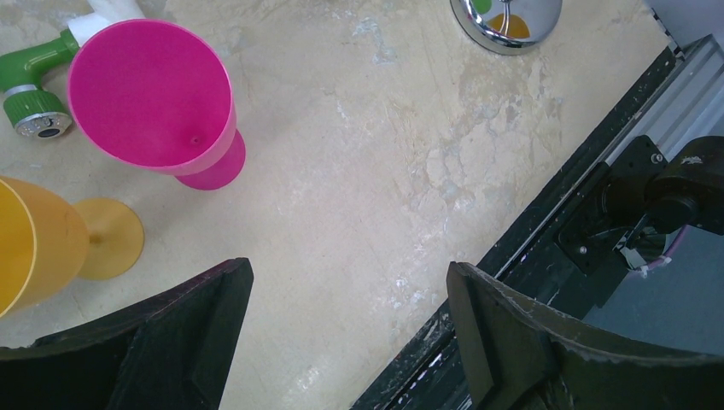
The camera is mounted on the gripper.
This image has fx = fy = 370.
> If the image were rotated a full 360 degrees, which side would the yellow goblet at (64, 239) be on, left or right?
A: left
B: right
A
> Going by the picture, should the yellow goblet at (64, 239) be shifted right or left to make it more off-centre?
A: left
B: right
A
